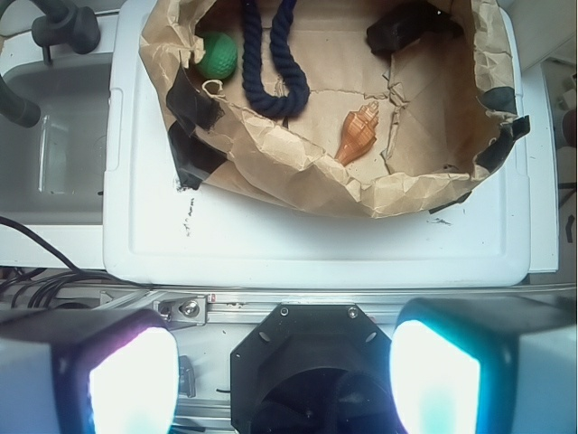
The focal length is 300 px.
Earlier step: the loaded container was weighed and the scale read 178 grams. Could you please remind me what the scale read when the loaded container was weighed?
178 grams

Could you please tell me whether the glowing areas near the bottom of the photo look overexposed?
Yes, they are overexposed.

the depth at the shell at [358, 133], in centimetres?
26.4

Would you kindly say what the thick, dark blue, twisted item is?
It is a piece of rope.

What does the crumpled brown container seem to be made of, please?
Brown paper

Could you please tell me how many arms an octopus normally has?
Eight arms

